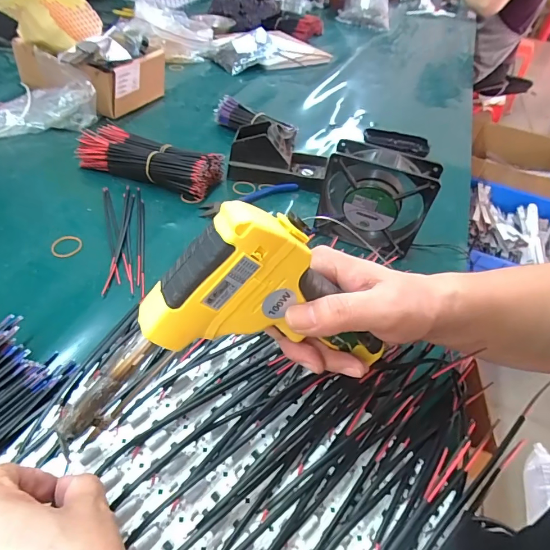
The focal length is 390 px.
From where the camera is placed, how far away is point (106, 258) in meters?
0.44

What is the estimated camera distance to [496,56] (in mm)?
2003

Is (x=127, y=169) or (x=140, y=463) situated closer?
(x=140, y=463)

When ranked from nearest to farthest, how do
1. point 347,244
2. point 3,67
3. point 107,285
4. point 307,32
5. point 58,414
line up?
point 58,414 < point 107,285 < point 347,244 < point 3,67 < point 307,32

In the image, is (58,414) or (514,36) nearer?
(58,414)

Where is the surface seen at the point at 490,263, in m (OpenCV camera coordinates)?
(0.670, -0.038, 1.286)

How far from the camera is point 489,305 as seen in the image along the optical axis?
28.0 cm

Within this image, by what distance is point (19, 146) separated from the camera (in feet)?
1.99

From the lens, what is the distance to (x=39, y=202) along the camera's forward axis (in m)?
0.51

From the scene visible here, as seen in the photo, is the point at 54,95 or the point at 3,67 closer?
the point at 54,95

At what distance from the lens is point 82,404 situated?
21.2cm

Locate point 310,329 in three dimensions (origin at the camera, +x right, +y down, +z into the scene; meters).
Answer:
(0.018, 0.028, 0.206)

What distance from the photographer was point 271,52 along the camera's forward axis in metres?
0.96

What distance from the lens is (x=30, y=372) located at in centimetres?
31.1

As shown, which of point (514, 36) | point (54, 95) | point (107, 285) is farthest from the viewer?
point (514, 36)

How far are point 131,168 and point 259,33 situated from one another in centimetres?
68.6

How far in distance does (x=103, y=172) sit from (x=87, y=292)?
0.783 ft

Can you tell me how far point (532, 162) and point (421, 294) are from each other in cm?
224.0

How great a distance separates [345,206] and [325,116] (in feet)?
1.52

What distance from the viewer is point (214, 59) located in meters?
0.98

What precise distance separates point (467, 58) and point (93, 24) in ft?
5.04

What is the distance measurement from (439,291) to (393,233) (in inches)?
10.28

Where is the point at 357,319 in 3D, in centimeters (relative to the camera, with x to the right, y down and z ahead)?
(4.2, 2.3, 20.9)
